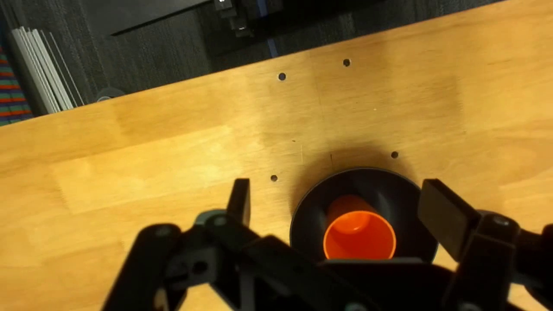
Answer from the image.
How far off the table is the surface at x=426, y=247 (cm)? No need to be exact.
5 cm
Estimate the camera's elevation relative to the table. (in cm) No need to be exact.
41 cm
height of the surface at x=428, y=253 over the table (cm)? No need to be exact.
6 cm
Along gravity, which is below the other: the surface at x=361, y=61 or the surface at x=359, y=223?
The surface at x=361, y=61
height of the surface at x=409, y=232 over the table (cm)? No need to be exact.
3 cm
